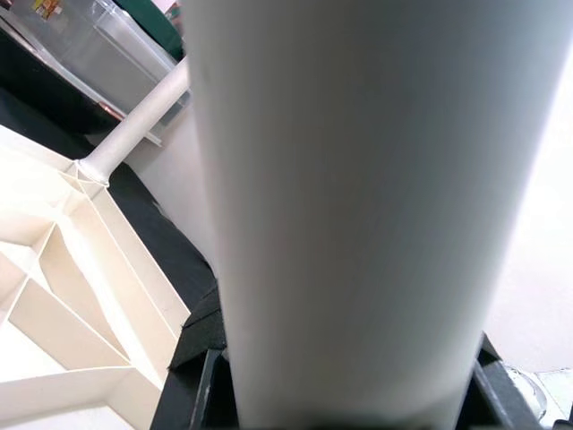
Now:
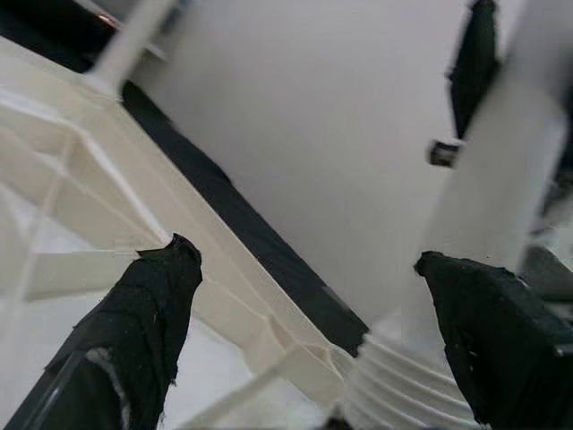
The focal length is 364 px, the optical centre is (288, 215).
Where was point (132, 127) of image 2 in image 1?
[117, 216]
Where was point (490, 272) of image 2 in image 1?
on the gripper
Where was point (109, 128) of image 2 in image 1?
[94, 217]
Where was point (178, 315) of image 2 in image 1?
on the gripper
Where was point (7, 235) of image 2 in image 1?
out of view
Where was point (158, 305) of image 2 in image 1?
on the gripper
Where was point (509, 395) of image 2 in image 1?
on the gripper
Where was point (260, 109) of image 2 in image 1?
hidden
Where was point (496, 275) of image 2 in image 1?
on the gripper
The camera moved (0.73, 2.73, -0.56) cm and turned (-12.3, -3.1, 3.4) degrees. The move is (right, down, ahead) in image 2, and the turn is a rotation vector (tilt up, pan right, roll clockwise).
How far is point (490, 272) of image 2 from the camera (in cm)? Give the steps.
Same point in image 1: it moves with the camera, so can't triangulate
Estimated depth ≈ 7.8 cm
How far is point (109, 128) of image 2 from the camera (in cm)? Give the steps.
Same point in image 1: (94, 217)
Lens distortion: small
With the camera's turn undone = (94, 217) rotated by (12.3, 3.1, -3.4) degrees = (113, 150)
Disparity in y = 150 - 128 = 22 px
Pixels from centre = 150 - 215 = -65 px
Depth = (focal length * move down - pixels from centre * move ahead) / disparity = (364 * 2.73 - (-65) * (-0.56)) / 22 = (993.72 - 36.4) / 22 = 957.32 / 22 = 43.5 cm
